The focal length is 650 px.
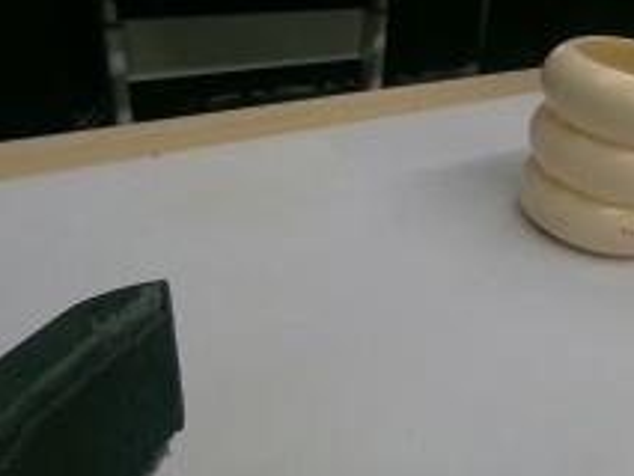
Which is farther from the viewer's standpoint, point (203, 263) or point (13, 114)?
point (13, 114)

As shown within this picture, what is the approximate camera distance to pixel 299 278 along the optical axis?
0.306m

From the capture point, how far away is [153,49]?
1.687 metres

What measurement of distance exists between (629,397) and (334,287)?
0.138 meters

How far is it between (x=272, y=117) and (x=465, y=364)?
309mm

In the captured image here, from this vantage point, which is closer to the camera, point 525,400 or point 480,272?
point 525,400

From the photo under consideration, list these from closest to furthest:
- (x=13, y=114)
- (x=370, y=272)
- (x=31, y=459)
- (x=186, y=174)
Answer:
(x=31, y=459)
(x=370, y=272)
(x=186, y=174)
(x=13, y=114)

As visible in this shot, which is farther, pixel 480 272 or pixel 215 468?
pixel 480 272

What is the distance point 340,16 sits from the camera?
185.8cm

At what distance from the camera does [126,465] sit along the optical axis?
0.075 m

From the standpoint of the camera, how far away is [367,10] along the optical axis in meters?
1.887

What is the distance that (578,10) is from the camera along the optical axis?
150.1cm

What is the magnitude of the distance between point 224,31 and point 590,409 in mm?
1647

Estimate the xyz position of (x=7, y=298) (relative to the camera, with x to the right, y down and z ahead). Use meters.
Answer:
(-0.122, 0.025, 0.283)

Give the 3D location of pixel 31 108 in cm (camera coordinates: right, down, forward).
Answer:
(-56.0, -25.8, 142.1)

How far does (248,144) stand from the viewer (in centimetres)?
43.0

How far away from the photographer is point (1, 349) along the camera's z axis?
25.8 centimetres

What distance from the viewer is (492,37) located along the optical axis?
1.749 metres

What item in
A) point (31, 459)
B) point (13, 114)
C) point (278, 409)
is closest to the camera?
point (31, 459)

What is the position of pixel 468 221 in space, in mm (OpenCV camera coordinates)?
(86, -9, 358)

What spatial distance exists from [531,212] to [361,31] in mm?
1673

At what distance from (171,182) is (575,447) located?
25.6 cm
